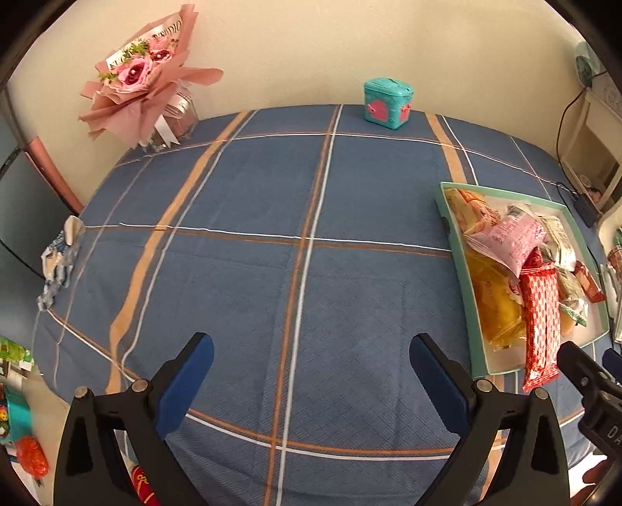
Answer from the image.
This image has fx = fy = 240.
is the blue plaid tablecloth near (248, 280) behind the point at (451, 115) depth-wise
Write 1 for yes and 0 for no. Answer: 0
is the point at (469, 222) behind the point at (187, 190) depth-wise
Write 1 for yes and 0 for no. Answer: 0
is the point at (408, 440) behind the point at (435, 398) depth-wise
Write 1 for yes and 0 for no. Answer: 1
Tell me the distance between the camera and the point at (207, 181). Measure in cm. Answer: 34.7 cm.
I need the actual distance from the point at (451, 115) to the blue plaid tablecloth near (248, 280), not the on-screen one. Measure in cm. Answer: 58.4 cm.
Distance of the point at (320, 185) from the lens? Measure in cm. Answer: 30.8 cm.
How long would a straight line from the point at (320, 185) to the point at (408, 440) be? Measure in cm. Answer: 30.9 cm.
